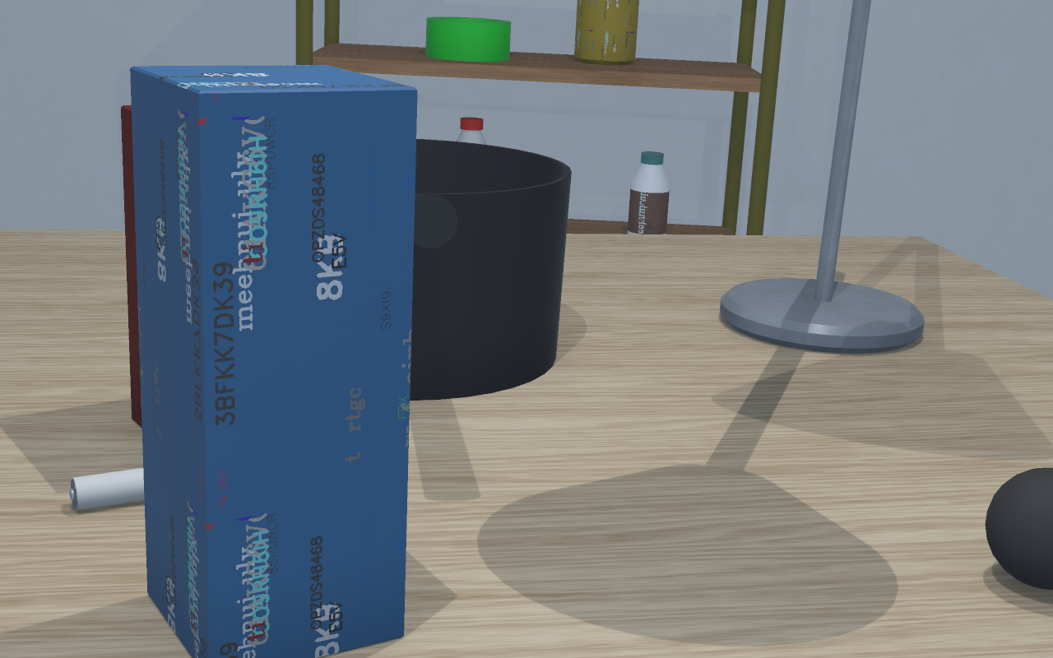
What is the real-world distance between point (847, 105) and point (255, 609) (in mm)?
601

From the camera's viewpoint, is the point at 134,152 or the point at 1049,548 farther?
the point at 1049,548

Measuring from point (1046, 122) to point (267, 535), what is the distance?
3.119 m

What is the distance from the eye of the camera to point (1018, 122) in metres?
3.220

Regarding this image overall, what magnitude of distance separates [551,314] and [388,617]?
13.10 inches

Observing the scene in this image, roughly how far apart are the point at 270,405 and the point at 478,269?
30.3 cm

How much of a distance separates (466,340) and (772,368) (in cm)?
20.5

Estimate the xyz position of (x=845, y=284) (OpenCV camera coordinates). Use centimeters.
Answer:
(22.9, -3.2, 97.2)

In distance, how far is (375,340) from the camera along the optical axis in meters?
0.453

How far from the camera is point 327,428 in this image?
45.2cm

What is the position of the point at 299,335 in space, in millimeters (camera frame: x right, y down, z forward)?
(-73, 2, 438)

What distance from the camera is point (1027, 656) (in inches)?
19.70

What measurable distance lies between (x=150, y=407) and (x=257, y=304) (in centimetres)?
8.2

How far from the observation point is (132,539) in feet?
1.834

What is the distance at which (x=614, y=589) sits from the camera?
537 mm

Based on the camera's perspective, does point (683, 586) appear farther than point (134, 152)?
Yes

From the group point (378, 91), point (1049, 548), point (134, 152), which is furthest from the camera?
point (1049, 548)

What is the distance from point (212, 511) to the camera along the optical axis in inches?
17.26

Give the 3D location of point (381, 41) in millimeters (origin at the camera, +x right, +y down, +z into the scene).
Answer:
(-342, -676, 3188)

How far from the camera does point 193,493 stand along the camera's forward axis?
448mm

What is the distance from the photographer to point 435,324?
73.1cm

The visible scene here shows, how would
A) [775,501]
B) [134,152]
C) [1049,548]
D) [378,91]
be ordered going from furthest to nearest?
[775,501] > [1049,548] > [134,152] > [378,91]

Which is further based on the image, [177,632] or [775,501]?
[775,501]
